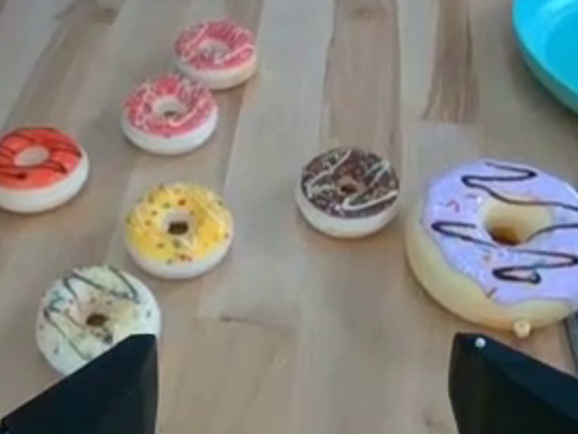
**Is the yellow donut located at (179, 224) or the lilac donut located at (504, 243) bigger in real life?**
the lilac donut

**Which way, left or right, should the lilac donut located at (504, 243) be dragged across the image to reach the white donut located at (98, 307)?**
left

**quick one: does the lilac donut located at (504, 243) move right or left to get to the yellow donut located at (179, 224)?**
left

**For moving the yellow donut located at (179, 224) to the white donut located at (98, 307), state the direction in the image: up or down.**
down

